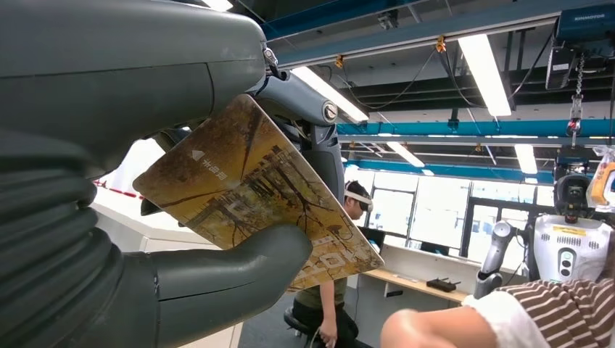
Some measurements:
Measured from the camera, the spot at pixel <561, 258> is 1.36 meters away.
